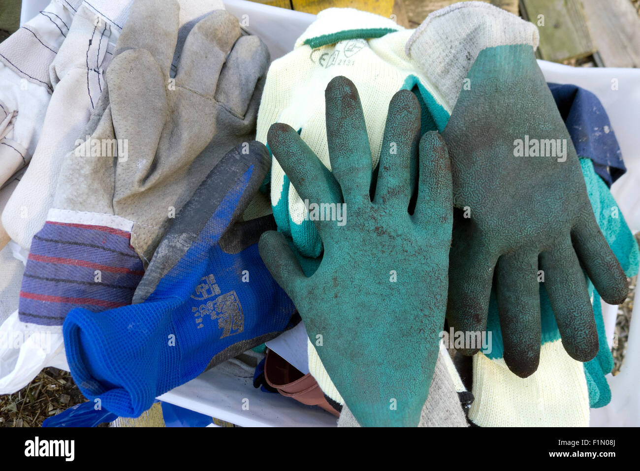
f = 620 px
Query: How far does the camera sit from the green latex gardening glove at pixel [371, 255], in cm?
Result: About 42.7 centimetres.
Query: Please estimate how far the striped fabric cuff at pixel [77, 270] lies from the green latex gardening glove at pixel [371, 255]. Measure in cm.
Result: About 21.8 centimetres.
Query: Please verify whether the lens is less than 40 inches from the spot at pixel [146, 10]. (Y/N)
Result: Y.
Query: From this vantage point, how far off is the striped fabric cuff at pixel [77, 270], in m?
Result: About 0.457 metres.
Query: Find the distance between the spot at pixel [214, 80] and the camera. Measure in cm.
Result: About 53.4 centimetres.
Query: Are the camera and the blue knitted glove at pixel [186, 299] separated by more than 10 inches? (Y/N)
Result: Y.
